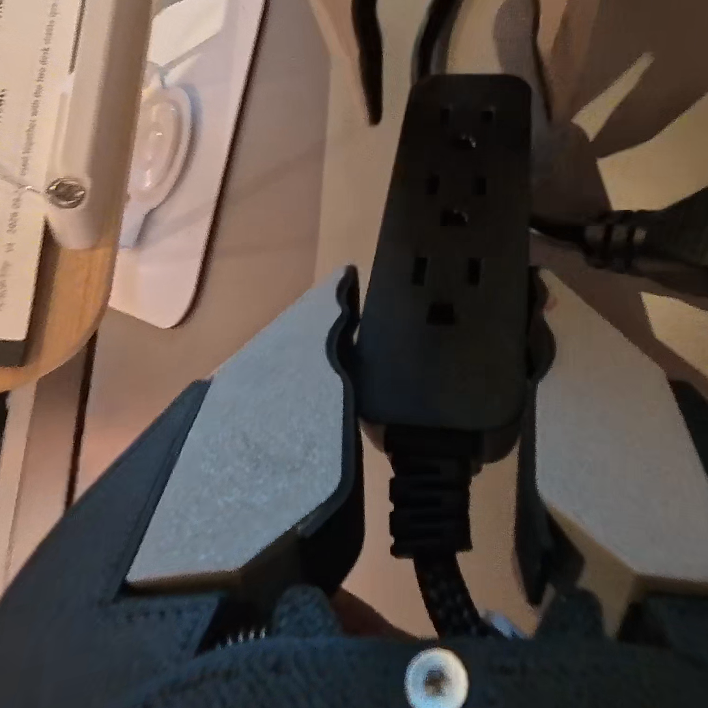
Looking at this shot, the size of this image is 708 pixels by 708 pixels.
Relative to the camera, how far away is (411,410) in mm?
107

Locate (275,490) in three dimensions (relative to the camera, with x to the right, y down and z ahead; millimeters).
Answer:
(-10, 19, 77)

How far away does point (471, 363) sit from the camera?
0.358ft

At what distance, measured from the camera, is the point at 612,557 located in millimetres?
62

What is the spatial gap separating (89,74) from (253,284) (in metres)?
0.11

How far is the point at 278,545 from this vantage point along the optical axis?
70 millimetres

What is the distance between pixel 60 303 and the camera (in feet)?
0.75

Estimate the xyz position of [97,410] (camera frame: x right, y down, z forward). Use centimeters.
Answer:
(-17.4, 3.7, 40.9)

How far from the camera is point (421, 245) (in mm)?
127

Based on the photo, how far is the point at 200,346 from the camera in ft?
1.05

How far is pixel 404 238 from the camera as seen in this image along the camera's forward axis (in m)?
0.13

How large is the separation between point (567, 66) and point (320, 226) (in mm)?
142

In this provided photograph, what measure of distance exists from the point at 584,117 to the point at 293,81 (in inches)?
7.03

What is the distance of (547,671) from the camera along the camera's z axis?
0.166ft

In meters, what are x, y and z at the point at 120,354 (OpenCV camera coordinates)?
(-0.155, -0.002, 0.395)
